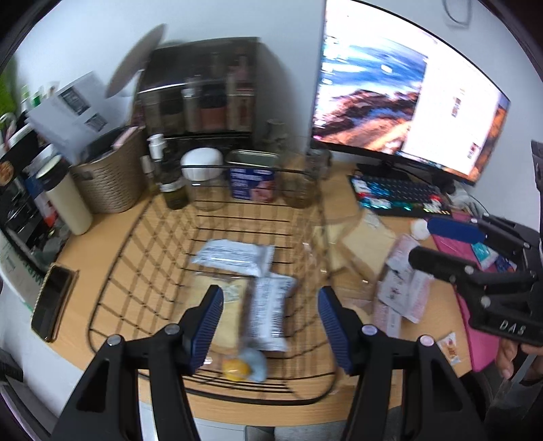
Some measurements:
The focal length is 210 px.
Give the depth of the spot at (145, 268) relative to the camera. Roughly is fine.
29 cm
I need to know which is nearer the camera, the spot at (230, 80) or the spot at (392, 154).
The spot at (230, 80)
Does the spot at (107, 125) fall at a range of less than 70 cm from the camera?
Yes
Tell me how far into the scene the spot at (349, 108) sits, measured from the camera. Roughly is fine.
32 cm
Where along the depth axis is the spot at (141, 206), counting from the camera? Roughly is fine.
39 cm
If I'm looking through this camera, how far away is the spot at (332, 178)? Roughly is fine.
49 cm
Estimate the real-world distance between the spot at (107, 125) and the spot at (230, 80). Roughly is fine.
32 cm
